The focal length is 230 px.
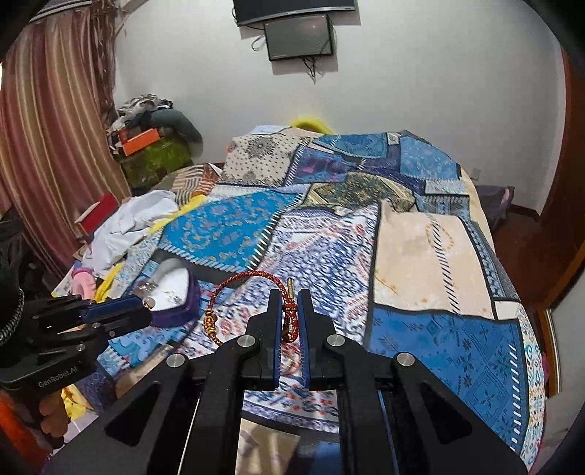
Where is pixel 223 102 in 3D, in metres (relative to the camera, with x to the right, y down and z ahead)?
(-0.452, -1.022, 1.380)

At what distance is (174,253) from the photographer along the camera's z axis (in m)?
0.350

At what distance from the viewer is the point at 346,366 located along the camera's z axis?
65 mm

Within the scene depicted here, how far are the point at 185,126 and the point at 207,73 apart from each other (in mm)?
439

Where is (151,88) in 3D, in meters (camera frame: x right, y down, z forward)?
(-1.162, -1.332, 1.370)

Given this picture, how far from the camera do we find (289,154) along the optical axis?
65.6 centimetres

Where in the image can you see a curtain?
(54, 128)

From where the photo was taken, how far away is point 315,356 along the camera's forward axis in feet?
0.244

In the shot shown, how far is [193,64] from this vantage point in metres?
1.191

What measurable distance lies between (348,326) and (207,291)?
0.196 m

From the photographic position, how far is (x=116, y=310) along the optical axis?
13.3 centimetres

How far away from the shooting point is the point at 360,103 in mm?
1158

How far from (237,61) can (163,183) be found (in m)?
0.960

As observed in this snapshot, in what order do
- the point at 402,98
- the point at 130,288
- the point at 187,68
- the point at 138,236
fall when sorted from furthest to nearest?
the point at 187,68, the point at 402,98, the point at 138,236, the point at 130,288

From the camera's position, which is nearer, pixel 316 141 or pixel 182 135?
pixel 316 141

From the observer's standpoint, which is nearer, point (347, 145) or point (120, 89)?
point (347, 145)

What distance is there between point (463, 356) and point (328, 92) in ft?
4.820

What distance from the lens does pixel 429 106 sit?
3.279 ft
